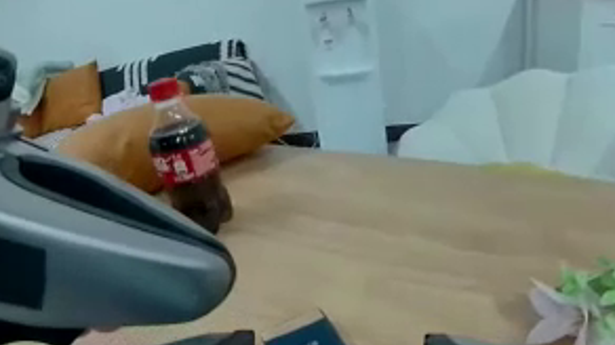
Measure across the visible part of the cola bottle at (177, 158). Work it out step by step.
Real span ≈ 5.4 cm
Edges: (157, 166), (213, 147)
Apparent span = √((213 − 157)² + (166 − 147)²) = 59 px
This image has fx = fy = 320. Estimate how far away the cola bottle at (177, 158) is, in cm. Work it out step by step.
Distance = focal length × real span ÷ apparent span = 320 × 5.4 ÷ 59 = 29.3 cm
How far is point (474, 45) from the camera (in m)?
1.39
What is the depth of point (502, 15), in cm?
130.8
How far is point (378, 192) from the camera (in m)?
0.35
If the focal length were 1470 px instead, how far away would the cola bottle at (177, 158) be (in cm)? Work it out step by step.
Distance = focal length × real span ÷ apparent span = 1470 × 5.4 ÷ 59 = 134.5 cm
